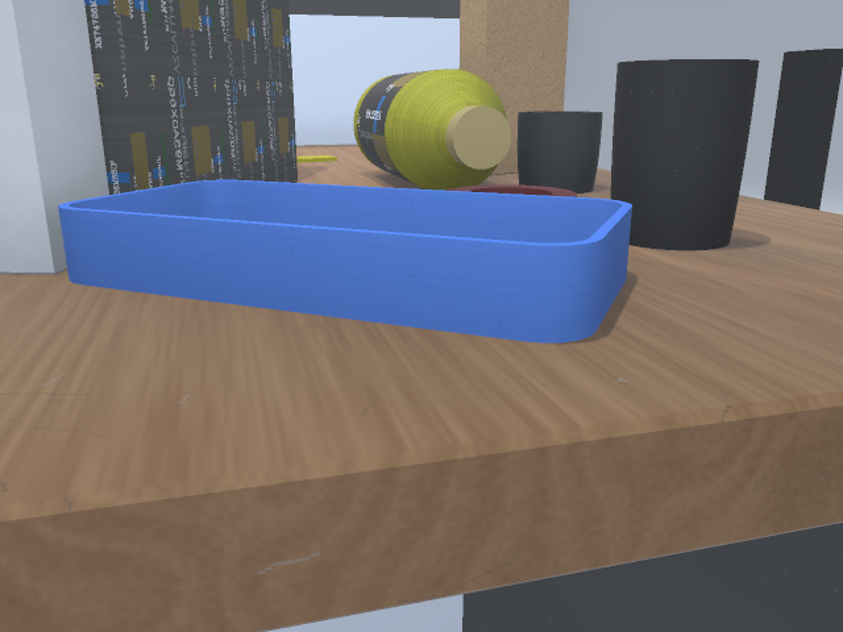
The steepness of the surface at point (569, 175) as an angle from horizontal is 84 deg.
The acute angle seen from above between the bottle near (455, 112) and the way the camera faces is 15 deg.
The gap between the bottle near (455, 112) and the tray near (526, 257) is 10.2 cm.
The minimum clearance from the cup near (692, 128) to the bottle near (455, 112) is 7.7 cm.
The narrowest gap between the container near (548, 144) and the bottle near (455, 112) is 0.9 cm.
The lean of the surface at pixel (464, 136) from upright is 0 deg.
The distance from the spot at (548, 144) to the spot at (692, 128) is 15.7 cm.
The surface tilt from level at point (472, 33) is 90 deg.
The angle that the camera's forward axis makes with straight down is 73 deg.
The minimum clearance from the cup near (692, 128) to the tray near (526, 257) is 3.9 cm.
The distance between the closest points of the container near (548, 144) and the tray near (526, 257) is 17.1 cm.
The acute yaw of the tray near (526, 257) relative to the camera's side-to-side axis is 23 deg.
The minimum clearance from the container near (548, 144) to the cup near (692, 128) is 10.5 cm.
